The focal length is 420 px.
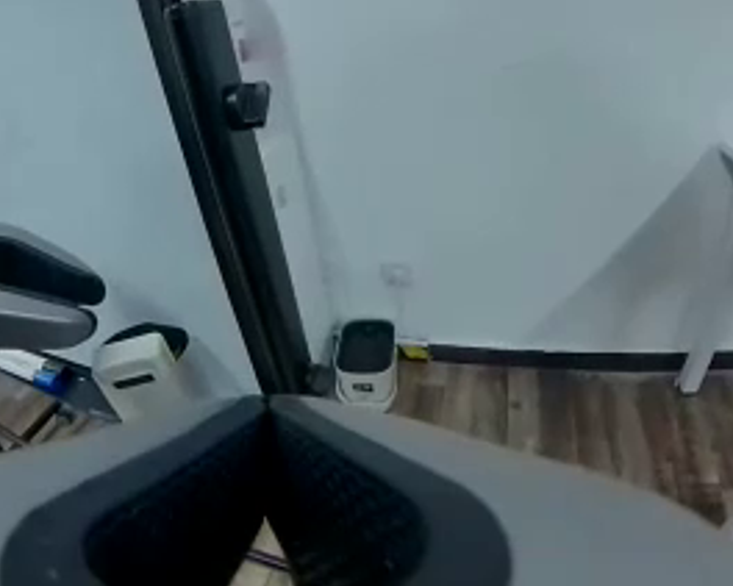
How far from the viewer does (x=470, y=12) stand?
857 millimetres

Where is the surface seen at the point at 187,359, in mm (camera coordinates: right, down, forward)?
(-132, 55, 302)

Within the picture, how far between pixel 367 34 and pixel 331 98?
19.9 centimetres

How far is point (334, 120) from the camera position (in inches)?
42.72

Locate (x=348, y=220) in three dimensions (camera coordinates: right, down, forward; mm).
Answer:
(-51, -218, 1277)

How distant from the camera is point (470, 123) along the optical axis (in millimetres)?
1028

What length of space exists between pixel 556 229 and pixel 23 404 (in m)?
2.121

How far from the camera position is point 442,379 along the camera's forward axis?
4.891 ft

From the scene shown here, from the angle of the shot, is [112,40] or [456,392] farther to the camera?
[456,392]

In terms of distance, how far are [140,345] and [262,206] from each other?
14.1 cm

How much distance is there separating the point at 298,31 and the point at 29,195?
3.012ft

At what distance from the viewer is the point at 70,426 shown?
137.0cm

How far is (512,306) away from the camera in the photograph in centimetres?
136.0

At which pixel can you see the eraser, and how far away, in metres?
[134,365], 0.267 metres

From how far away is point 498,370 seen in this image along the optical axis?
1.486 meters

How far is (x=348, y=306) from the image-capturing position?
58.89 inches

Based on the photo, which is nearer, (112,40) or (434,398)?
(112,40)

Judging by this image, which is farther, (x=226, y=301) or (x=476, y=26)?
(x=476, y=26)
